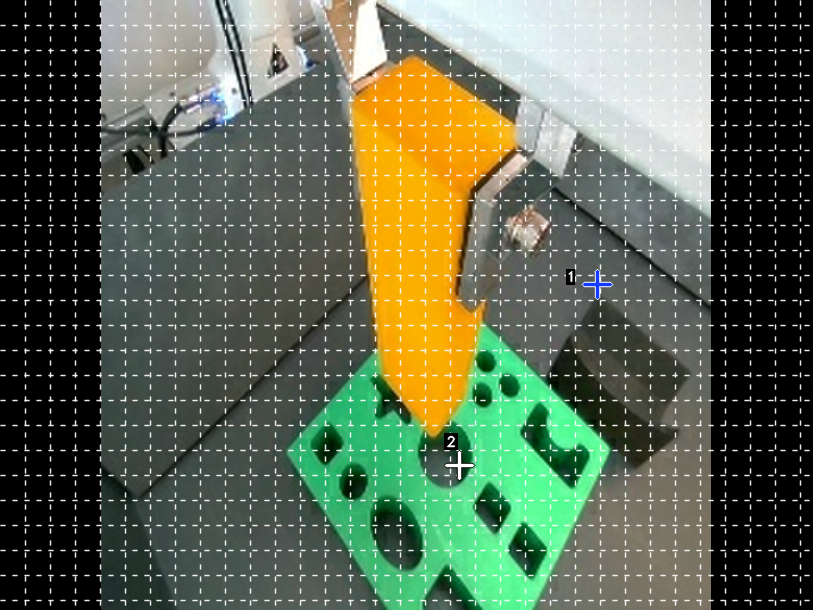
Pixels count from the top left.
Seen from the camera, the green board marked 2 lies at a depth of 0.406 m.
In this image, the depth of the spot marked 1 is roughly 0.525 m.
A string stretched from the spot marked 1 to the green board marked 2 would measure 0.290 m.
